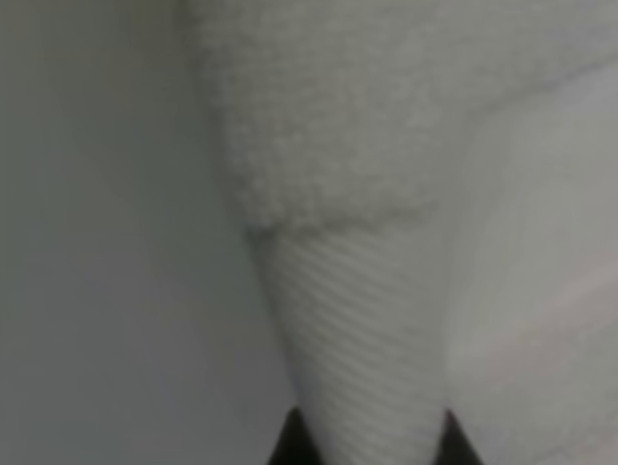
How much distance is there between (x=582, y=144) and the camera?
0.189 meters

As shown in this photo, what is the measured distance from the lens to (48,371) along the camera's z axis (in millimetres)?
197

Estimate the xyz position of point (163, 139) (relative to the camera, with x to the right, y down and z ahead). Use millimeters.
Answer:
(-27, -17, 180)

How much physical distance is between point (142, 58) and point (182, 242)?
0.118ft

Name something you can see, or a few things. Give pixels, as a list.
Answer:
- ribbed border band (360, 336)

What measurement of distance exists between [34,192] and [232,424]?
6.2cm

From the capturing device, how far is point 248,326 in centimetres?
19.4

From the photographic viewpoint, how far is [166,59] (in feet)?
0.573

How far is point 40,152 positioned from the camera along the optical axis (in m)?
0.181

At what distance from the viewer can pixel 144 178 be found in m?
0.183

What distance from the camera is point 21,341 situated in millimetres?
195

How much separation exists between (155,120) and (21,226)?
0.033m

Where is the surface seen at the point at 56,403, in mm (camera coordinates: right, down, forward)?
(-51, 34, 200)

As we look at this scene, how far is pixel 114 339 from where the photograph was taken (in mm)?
195
